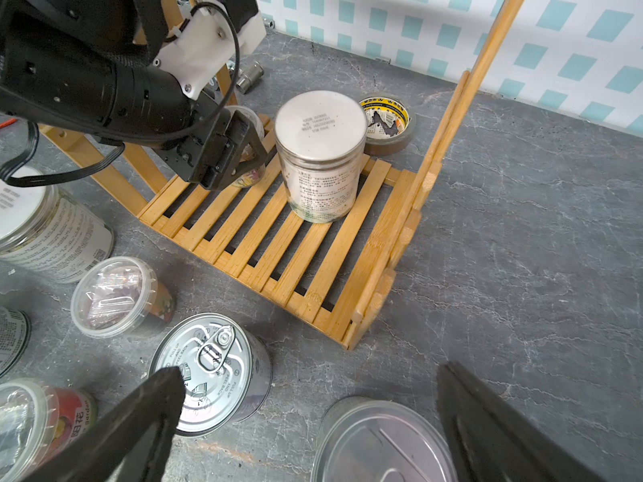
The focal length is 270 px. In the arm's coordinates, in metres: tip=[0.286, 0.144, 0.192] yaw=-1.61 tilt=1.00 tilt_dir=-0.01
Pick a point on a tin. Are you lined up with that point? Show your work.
Tin: pixel (379, 438)
Going straight down, the gripper lands at: (318, 398)
Gap right in the picture ≈ 0.034 m
Gap up in the picture ≈ -0.019 m
Picture right, in the arm's axes = (cos(yaw), sin(yaw)) = (cos(-1.61), sin(-1.61)) = (-0.039, -0.999)
Picture up, in the arm's axes = (-sin(yaw), cos(yaw)) = (0.999, -0.039)
Move = gap right × picture right + gap up × picture up = 0.034 × (-0.039, -0.999) + (-0.019) × (0.999, -0.039) = (-0.020, -0.033) m
Goal = tip + move = (0.286, 0.144) + (-0.020, -0.033) = (0.266, 0.111) m
Length of the move = √((-0.020)² + (-0.033)²) = 0.039 m
Lined up (within 0.02 m)? 0.039 ≥ 0.02, so no
